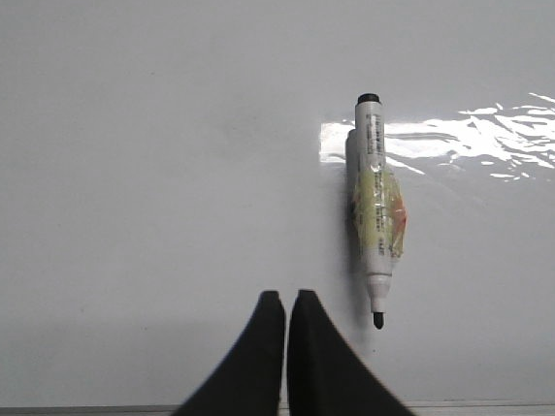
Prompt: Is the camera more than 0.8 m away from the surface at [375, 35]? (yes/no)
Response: No

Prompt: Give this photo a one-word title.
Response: Marker

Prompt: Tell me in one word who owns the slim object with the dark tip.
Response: Unknown

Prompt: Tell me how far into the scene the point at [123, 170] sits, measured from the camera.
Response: 0.287 m

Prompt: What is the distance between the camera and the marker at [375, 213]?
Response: 0.251 m

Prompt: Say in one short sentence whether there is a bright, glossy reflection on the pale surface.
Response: Yes, a bright reflection shows on the surface at the upper right.

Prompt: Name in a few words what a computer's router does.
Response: Directs data between networks

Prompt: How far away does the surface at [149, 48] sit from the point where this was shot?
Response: 0.316 m

